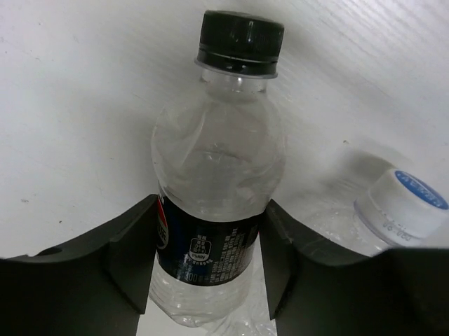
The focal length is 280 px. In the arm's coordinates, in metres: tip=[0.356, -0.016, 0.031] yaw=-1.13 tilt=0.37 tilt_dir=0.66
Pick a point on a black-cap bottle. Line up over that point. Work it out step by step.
Black-cap bottle: pixel (217, 160)
Where the gripper would land: (209, 201)
Offset right in the picture ≈ 0.009 m
Offset up in the picture ≈ 0.039 m
Picture right, in the arm's axes = (cos(yaw), sin(yaw)) = (cos(-1.13), sin(-1.13)) = (0.427, -0.904)
Picture up, in the arm's axes = (-sin(yaw), cos(yaw)) = (0.904, 0.427)
Move = offset right × picture right + offset up × picture up = 0.009 × (0.427, -0.904) + 0.039 × (0.904, 0.427) = (0.039, 0.009) m
Target = tip + move = (0.356, -0.016) + (0.039, 0.009) = (0.395, -0.007) m
Distance to move = √(0.039² + 0.009²) = 0.040 m
Lined up already (within 0.02 m)? 0.040 ≥ 0.02, so no
